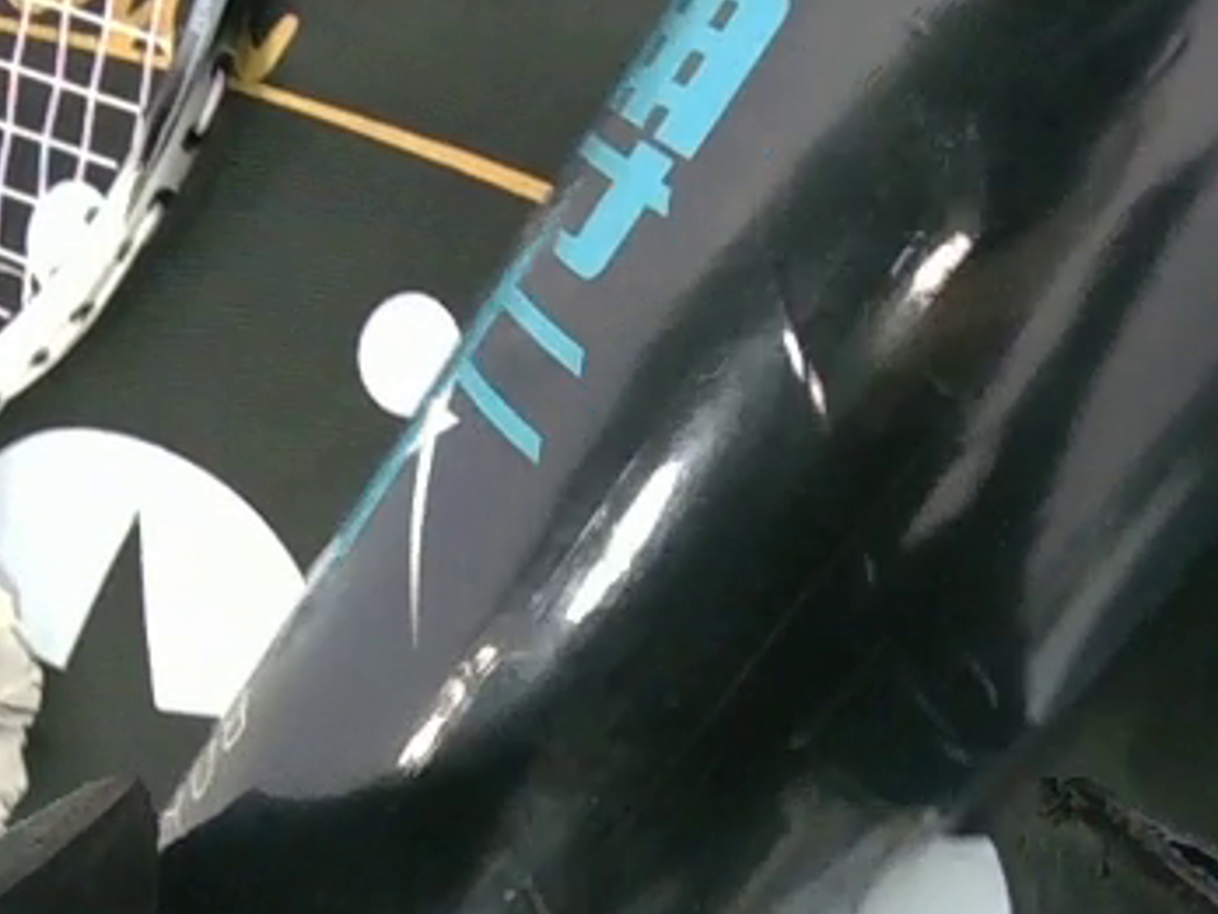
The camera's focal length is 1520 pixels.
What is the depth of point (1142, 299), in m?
0.111
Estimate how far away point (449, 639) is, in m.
0.128
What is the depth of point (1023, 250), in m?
0.109
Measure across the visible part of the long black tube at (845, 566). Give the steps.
True size ~ 6.1 cm
Opposite edges: (516, 266), (1031, 735)
Apparent size = sqrt((1031 - 516)**2 + (735 - 266)**2) = 697 px
